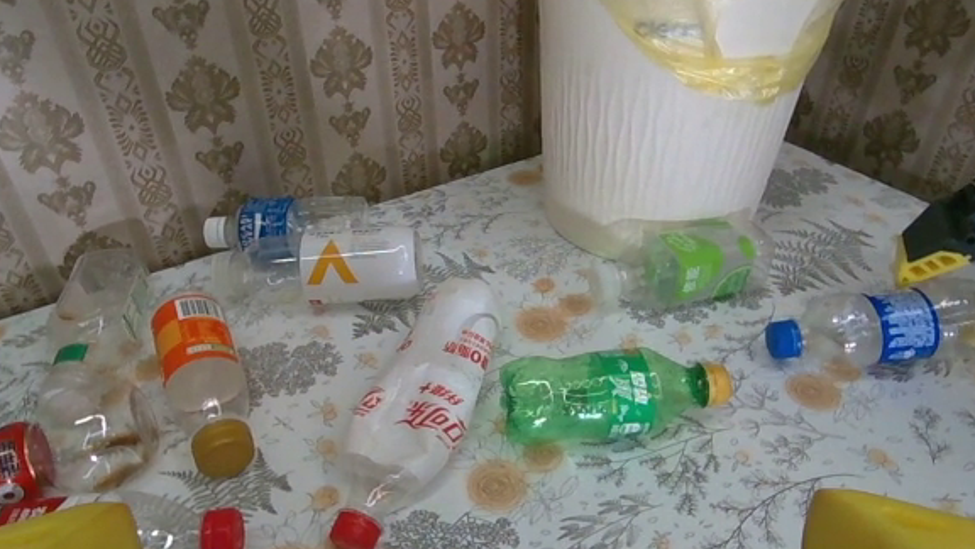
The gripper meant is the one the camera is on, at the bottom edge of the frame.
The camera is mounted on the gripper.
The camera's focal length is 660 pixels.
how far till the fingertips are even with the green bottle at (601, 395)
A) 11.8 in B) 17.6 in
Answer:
A
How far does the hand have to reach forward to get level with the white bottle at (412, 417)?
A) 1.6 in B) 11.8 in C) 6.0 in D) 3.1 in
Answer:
B
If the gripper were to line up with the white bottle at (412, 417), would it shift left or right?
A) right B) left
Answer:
B
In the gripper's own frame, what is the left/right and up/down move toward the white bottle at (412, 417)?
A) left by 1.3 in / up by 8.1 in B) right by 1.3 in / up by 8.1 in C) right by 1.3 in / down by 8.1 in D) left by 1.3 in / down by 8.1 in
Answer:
D
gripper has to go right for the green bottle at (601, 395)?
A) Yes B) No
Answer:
A
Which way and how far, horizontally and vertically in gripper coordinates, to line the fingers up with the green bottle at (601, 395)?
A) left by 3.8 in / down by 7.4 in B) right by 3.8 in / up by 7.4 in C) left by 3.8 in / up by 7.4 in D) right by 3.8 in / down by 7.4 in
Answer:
D
